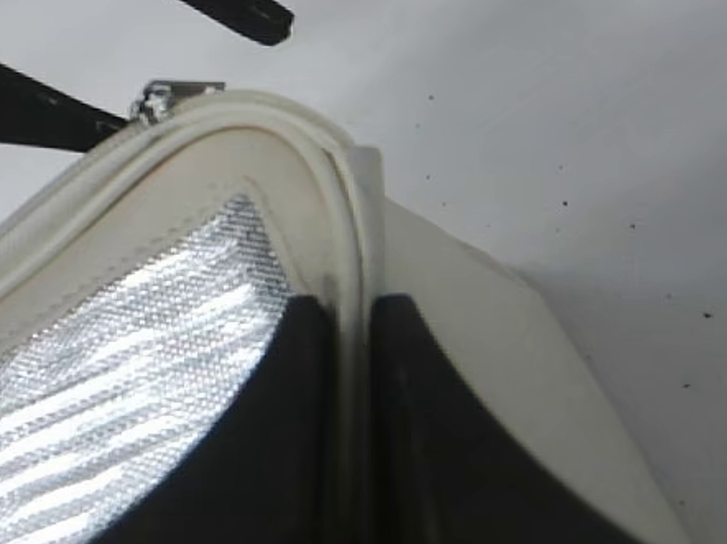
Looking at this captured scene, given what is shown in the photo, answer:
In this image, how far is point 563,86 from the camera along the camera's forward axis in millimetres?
233

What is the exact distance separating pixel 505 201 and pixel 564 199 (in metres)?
0.017

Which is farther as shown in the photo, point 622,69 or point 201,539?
point 622,69

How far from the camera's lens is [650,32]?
0.223m

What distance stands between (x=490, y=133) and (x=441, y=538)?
190 mm

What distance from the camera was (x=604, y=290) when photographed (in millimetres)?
223

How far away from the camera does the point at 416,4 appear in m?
0.259

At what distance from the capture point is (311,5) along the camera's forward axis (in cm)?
27.9

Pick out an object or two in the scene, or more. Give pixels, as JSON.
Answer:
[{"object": "grey mesh window", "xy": [64, 408]}]

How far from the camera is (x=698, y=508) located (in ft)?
0.680

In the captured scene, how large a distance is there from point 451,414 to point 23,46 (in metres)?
0.327

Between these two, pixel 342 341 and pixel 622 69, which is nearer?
pixel 342 341

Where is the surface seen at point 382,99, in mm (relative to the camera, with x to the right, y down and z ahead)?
(6, -57, 262)

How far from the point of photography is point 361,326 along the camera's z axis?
0.353 feet

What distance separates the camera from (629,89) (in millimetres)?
225

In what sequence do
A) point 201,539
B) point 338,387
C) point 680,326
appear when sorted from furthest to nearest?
point 680,326 → point 338,387 → point 201,539

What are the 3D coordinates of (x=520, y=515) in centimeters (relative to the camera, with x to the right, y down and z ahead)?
(1.3, 2.0, 7.0)

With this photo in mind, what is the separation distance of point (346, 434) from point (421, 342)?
0.015m
